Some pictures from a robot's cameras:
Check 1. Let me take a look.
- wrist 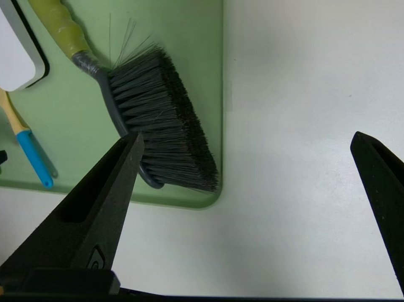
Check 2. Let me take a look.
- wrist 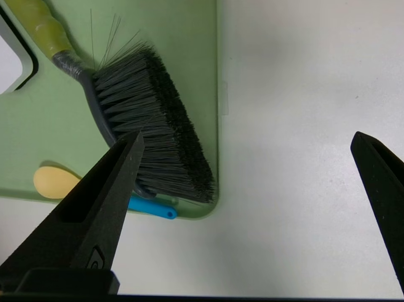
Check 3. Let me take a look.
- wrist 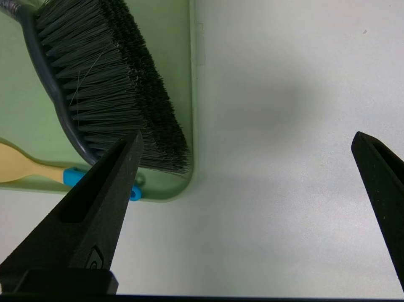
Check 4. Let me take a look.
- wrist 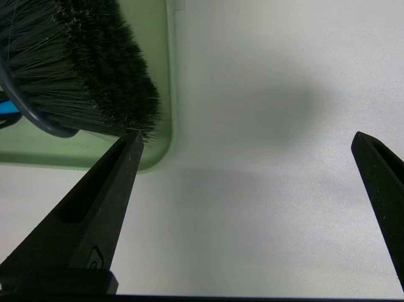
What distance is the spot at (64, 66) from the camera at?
15.2 cm
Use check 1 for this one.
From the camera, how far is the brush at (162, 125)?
25.8 cm
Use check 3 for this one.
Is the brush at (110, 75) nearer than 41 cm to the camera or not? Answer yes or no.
yes
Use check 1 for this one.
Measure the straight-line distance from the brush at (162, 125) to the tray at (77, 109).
13.9 cm
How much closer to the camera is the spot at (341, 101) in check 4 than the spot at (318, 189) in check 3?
3.8 cm
